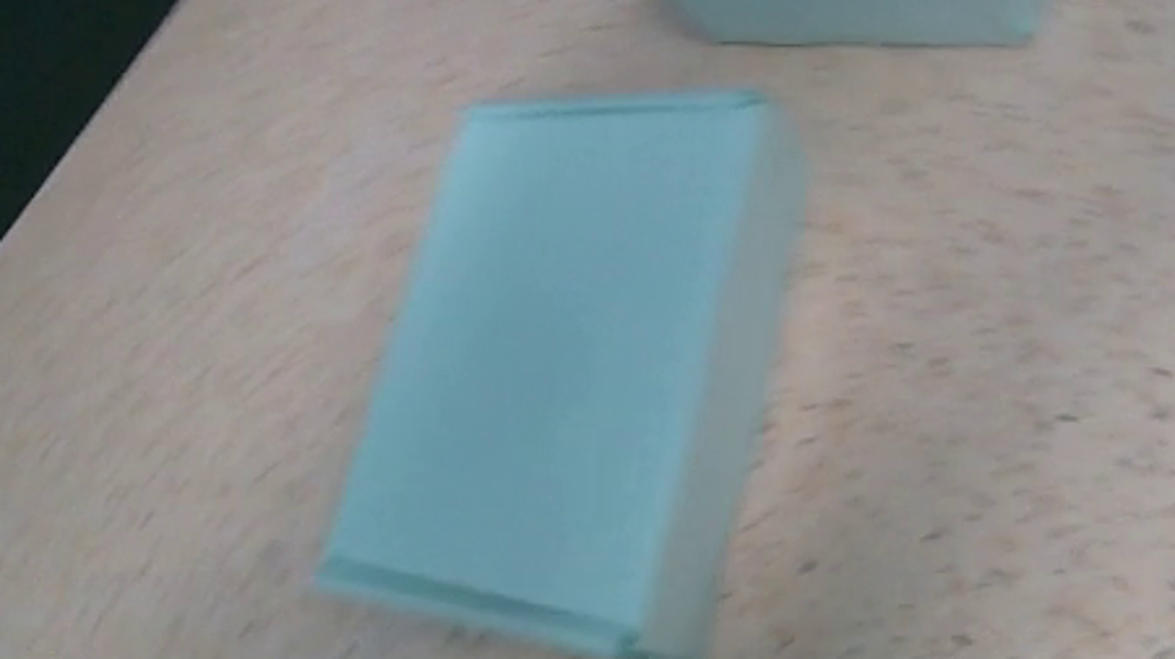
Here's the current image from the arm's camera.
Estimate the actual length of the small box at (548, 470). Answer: about 0.151 meters
